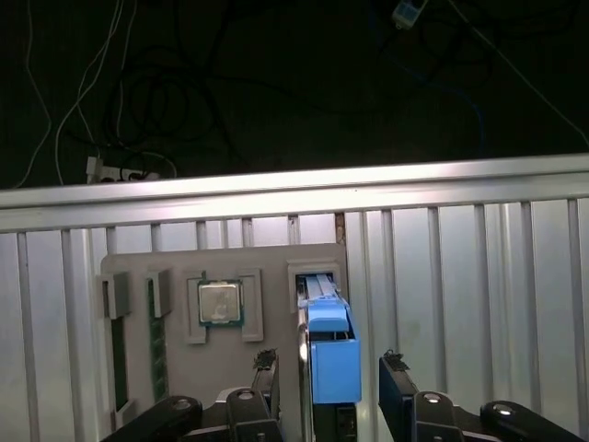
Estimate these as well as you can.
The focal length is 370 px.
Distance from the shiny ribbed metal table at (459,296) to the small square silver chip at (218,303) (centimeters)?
The distance is about 20.2cm.

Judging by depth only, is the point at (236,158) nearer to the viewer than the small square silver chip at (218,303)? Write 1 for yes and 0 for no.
0

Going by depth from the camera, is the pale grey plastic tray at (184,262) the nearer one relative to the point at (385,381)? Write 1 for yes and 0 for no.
0

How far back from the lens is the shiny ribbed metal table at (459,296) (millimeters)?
I'd say 308mm.

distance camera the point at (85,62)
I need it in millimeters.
1162mm.

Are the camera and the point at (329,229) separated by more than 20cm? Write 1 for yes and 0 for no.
1

